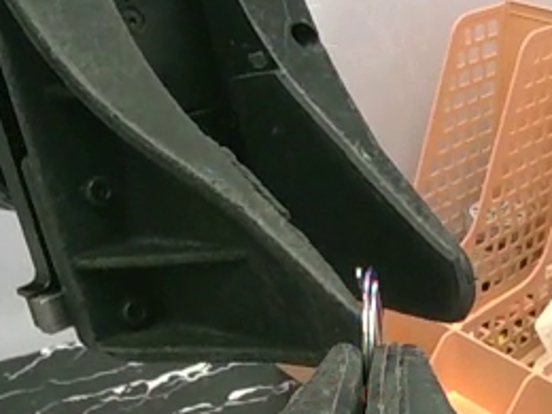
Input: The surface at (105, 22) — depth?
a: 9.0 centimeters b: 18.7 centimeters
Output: b
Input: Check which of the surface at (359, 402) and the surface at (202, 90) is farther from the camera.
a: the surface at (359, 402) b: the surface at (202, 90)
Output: b
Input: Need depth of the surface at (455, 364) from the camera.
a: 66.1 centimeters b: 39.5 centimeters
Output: a
